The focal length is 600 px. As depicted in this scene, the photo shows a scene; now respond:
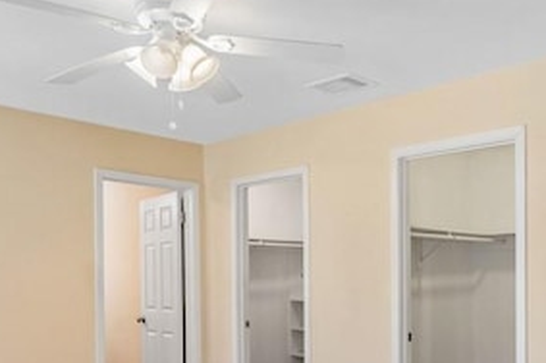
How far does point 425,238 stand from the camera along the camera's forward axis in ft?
15.9

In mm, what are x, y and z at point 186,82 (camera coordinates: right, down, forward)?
(-334, -385, 2521)

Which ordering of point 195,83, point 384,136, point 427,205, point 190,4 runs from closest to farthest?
1. point 190,4
2. point 195,83
3. point 384,136
4. point 427,205

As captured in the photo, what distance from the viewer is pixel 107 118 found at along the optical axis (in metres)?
4.51

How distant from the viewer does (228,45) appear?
7.66 feet

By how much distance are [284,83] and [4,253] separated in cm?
217

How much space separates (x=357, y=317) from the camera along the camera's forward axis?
385 centimetres

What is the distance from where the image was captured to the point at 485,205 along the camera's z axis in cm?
509

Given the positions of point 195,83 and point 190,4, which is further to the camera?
point 195,83

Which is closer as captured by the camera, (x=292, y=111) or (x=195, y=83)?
(x=195, y=83)

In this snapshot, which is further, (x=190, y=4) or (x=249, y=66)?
(x=249, y=66)

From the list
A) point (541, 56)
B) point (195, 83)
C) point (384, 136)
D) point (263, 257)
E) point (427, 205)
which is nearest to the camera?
point (195, 83)

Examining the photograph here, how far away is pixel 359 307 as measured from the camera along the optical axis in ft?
12.6

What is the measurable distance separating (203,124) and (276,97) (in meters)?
0.92

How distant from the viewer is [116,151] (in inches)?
188

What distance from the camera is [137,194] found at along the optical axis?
5924 millimetres

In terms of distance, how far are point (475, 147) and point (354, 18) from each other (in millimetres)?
1156

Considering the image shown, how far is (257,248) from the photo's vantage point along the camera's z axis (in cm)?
651

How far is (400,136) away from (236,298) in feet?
6.51

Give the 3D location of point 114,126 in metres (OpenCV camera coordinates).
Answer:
(-1.16, -0.39, 4.74)

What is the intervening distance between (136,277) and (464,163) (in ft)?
10.7

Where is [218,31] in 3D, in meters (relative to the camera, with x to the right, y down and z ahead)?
(-0.23, -0.67, 2.90)

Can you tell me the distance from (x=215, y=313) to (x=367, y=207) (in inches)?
72.9
